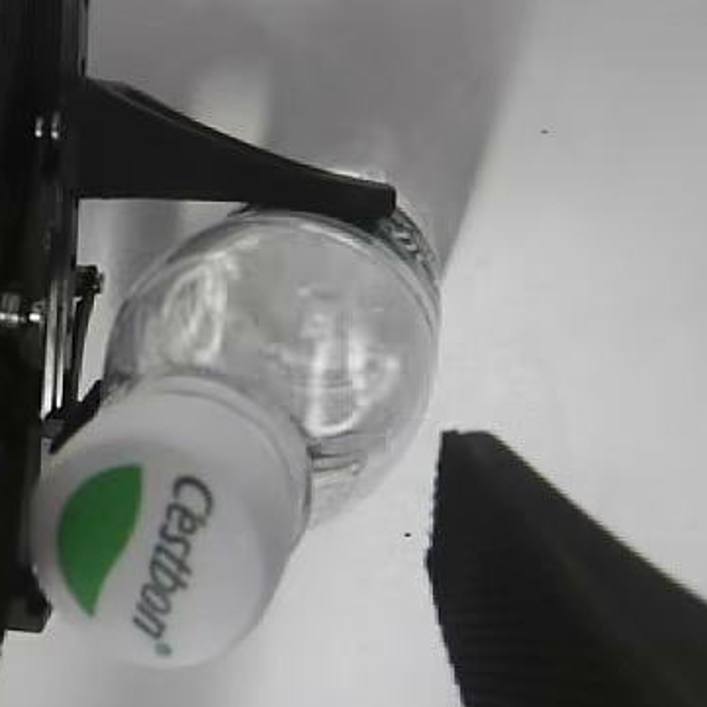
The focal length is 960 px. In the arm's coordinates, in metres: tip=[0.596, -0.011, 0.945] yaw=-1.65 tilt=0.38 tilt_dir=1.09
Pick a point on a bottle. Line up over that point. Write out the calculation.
Bottle: at (273, 347)
Spot straight below the gripper: (222, 508)
Error right in the image ≈ -0.003 m
Error up in the image ≈ 0.011 m
Image right, in the arm's axes = (cos(yaw), sin(yaw)) = (cos(-1.65), sin(-1.65)) = (-0.079, -0.997)
Image up, in the arm's axes = (-sin(yaw), cos(yaw)) = (0.997, -0.079)
Move = error right × image right + error up × image up = -0.003 × (-0.079, -0.997) + 0.011 × (0.997, -0.079) = (0.011, 0.002) m
Target = tip + move = (0.596, -0.011) + (0.011, 0.002) = (0.607, -0.009) m
Distance to move = √(0.011² + 0.002²) = 0.011 m
Already lined up (within 0.02 m)? 0.011 < 0.02, so yes
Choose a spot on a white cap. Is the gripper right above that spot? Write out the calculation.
White cap: at (169, 510)
Spot straight below the gripper: (222, 508)
Error right in the image ≈ 0.001 m
Error up in the image ≈ 0.010 m
Image right, in the arm's axes = (cos(yaw), sin(yaw)) = (cos(-1.65), sin(-1.65)) = (-0.079, -0.997)
Image up, in the arm's axes = (-sin(yaw), cos(yaw)) = (0.997, -0.079)
Move = error right × image right + error up × image up = 0.001 × (-0.079, -0.997) + 0.010 × (0.997, -0.079) = (0.010, -0.002) m
Target = tip + move = (0.596, -0.011) + (0.010, -0.002) = (0.606, -0.013) m
Distance to move = √(0.010² + (-0.002)²) = 0.010 m
Lined up (within 0.02 m)? 0.010 < 0.02, so yes
